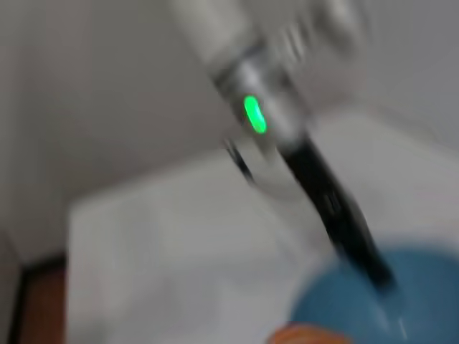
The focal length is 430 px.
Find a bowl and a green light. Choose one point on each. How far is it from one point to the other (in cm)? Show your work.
Bowl: at (344, 309), depth ≈ 43.6 cm
Green light: at (252, 115), depth ≈ 34.6 cm
Offset in the image plane ≈ 20.5 cm
Depth offset = 43.6 − 34.6 = 9.0 cm
Total distance = √(offset in the image plane² + depth offset²) = √(20.5² + 9.0²) = 22.4 cm
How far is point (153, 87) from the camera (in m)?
1.178
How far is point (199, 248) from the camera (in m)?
0.595
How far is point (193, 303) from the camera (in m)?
0.505
